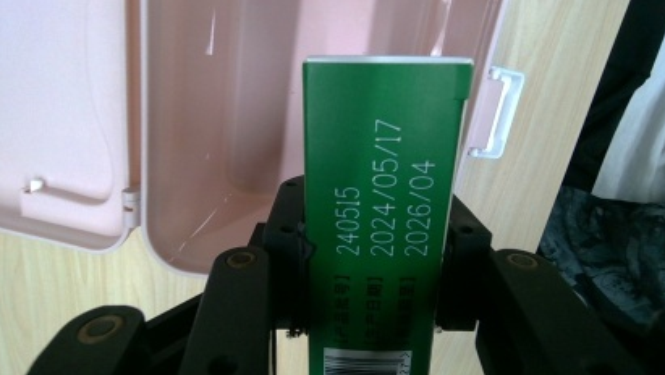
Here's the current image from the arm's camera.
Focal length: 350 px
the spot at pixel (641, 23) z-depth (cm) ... 30.6
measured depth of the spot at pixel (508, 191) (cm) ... 31.0
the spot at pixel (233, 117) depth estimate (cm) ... 29.0
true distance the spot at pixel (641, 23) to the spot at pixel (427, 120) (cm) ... 36.9
